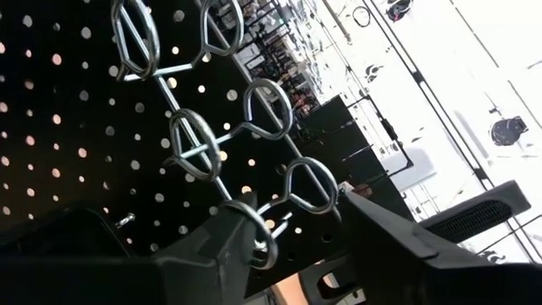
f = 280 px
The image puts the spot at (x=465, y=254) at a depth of 60 millimetres.
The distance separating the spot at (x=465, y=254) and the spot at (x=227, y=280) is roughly 55 millimetres.
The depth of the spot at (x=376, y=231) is 76 millimetres.
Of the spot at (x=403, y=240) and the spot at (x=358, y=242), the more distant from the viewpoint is the spot at (x=358, y=242).
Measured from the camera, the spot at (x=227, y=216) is 79 millimetres away.
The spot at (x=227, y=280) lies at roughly 67 millimetres from the camera.
